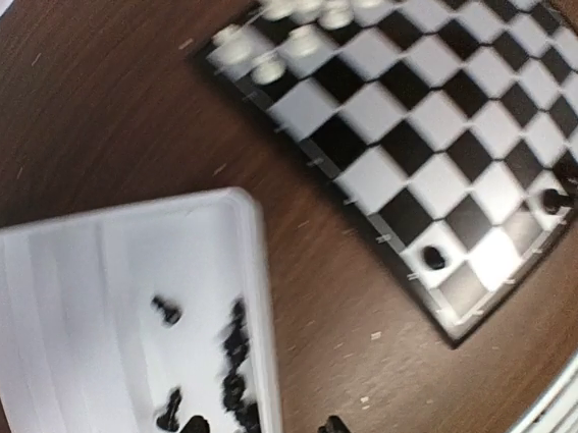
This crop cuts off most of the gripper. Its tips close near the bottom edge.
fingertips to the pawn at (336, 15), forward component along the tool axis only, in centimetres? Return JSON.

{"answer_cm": 18}

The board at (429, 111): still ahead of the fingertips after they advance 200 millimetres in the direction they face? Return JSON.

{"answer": false}

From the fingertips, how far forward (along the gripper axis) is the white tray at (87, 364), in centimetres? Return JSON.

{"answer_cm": 14}

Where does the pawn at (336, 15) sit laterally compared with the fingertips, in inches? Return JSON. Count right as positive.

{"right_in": 2}

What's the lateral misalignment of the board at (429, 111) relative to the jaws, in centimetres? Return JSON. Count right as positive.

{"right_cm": 11}

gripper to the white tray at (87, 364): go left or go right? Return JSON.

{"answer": "left"}

